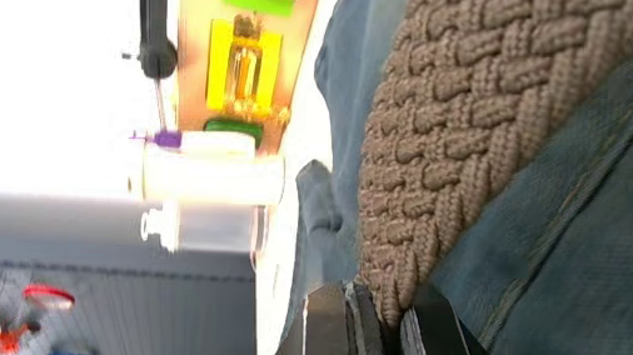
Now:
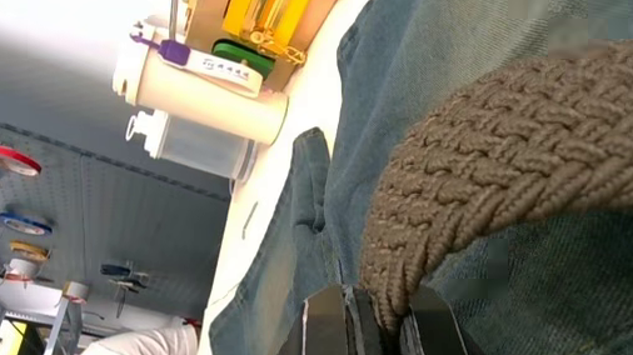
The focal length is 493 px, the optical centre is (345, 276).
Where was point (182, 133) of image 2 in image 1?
[193, 220]
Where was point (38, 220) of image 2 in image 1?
[82, 353]
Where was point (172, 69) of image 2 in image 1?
[169, 155]
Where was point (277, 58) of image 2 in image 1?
[264, 121]
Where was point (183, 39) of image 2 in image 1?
[174, 128]
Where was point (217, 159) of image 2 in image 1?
[231, 236]
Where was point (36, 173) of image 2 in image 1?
[71, 304]
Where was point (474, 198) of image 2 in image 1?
moved
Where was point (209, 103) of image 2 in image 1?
[210, 177]
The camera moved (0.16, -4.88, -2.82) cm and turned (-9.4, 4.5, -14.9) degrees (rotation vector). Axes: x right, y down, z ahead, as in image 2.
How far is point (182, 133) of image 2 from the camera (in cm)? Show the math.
Match in image 1: (193, 220)
Lens distortion: small
Without the rotation = (193, 220) rotated by (9.4, -4.5, 14.9) degrees = (175, 88)
Shift in y = 88 - 133 = -45 px
Pixels from centre = 88 - 276 = -188 px
Depth = (focal length * move down - pixels from centre * move ahead) / shift = (493 * (-4.88) - (-188) * (-2.82)) / (-45) = (-2405.84 - 530.16) / (-45) = -2936 / (-45) = 65.2 cm
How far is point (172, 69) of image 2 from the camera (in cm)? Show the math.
Match in image 1: (169, 155)
Lens distortion: small
Without the rotation = (169, 155) rotated by (9.4, -4.5, 14.9) degrees = (163, 9)
Shift in y = 9 - 69 = -60 px
Pixels from centre = 9 - 276 = -267 px
Depth = (focal length * move down - pixels from centre * move ahead) / shift = (493 * (-4.88) - (-267) * (-2.82)) / (-60) = (-2405.84 - 752.94) / (-60) = -3158.78 / (-60) = 52.6 cm
